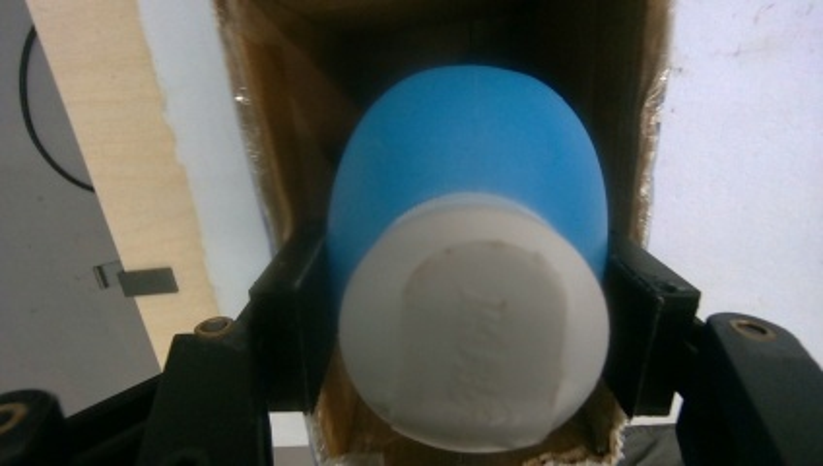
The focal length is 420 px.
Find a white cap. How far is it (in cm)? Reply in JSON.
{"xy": [476, 321], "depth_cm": 6.5}
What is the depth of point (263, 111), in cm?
10.2
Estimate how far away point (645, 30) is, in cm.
9.3
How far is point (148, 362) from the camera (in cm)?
105.7
